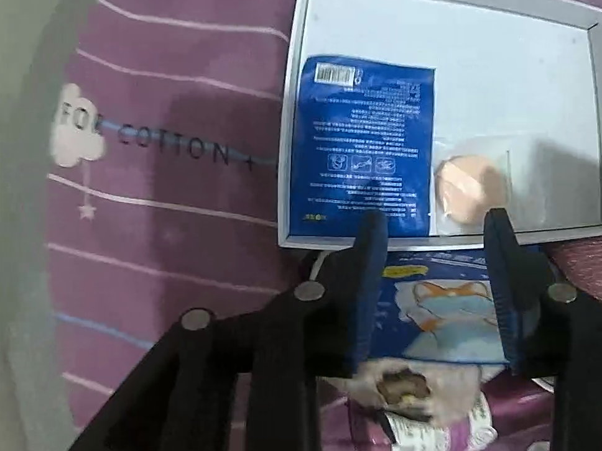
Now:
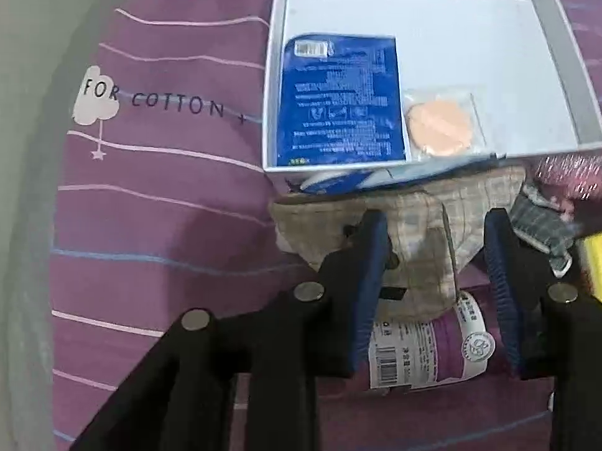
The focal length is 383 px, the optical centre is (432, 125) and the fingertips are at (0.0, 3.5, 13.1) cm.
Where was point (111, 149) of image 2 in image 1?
[102, 201]
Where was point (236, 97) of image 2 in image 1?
[245, 137]
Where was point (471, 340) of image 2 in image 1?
[478, 434]
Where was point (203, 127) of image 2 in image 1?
[206, 179]
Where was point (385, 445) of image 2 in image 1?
out of view
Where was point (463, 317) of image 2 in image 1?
[475, 418]
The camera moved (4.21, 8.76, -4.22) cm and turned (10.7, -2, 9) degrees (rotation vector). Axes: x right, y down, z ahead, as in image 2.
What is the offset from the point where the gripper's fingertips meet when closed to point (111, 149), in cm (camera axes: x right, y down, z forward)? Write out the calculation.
Same point in image 1: (102, 201)
Lens distortion: too large to triangulate
Depth by eye ~ 19.2 cm
Right of the camera ~ -21.9 cm
Down from the camera ~ 1.7 cm
From the fingertips = (right, down, depth) - fingertips = (-21.9, 1.7, 19.2) - (0.0, 3.5, 13.1) = (-21.9, -1.8, 6.1) cm
Would closing now pinch that exact spot? no
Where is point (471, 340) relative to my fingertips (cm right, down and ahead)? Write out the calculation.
Same point in image 1: (478, 434)
Lens distortion: too large to triangulate
Depth by eye ~ 16.6 cm
Right of the camera ~ 1.9 cm
Down from the camera ~ 10.6 cm
From the fingertips = (right, down, depth) - fingertips = (1.9, 10.6, 16.6) - (0.0, 3.5, 13.1) = (1.9, 7.1, 3.5) cm
Would closing now pinch that exact spot? no
